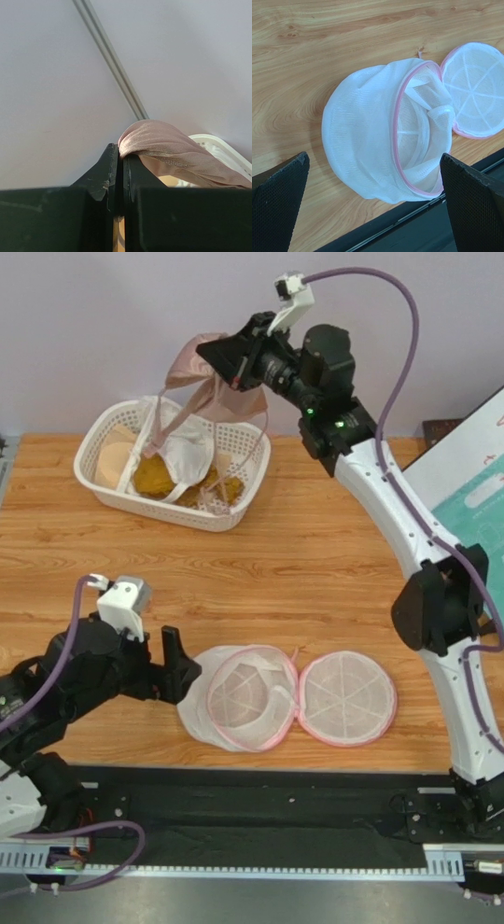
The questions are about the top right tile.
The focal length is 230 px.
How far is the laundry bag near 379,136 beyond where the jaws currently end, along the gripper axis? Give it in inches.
3
